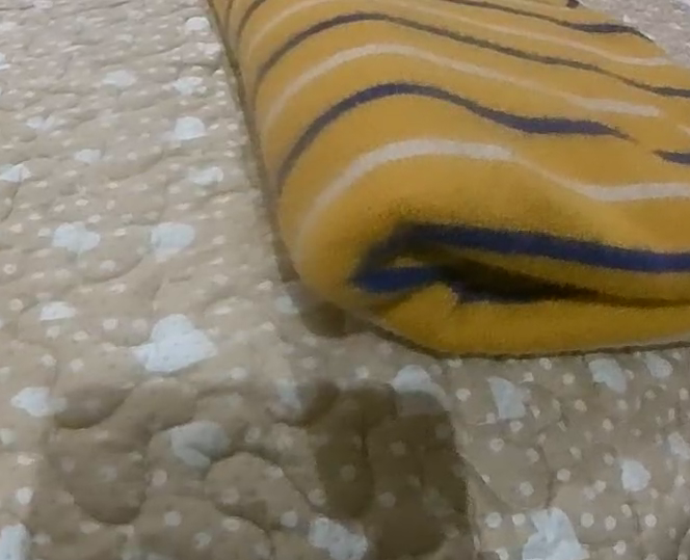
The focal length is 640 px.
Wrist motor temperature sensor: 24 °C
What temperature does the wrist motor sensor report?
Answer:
The wrist motor sensor reports a temperature of 24 °C.
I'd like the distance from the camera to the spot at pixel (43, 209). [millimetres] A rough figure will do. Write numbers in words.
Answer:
One hundred sixty-eight millimetres
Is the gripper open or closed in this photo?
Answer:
This cannot be determined, because no gripper fingers are visible in the photo.
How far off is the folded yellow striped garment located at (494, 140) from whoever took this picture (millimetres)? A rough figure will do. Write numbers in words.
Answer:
One hundred thirty-four millimetres
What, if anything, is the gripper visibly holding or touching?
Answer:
Nothing visible
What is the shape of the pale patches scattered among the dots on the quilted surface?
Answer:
Irregular, rounded, cloud-like blotches
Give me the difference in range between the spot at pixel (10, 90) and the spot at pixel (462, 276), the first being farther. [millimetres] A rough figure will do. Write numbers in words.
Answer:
Seventy-one millimetres
